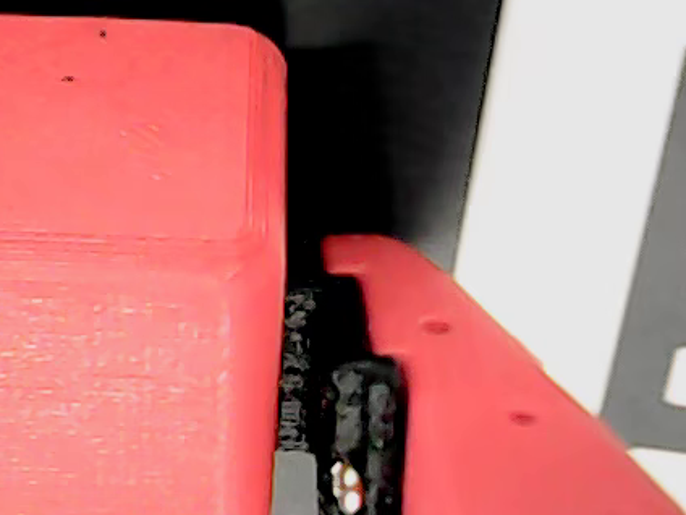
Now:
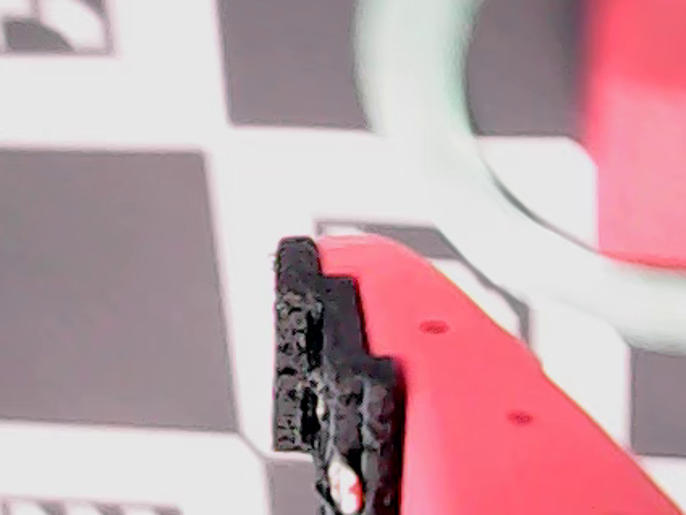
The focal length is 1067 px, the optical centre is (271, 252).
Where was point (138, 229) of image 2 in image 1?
out of view
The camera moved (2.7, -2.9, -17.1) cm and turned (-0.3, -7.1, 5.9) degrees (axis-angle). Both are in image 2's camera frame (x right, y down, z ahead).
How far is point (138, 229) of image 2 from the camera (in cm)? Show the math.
Match in image 1: out of view, so can't triangulate
Depth ~ 20.1 cm
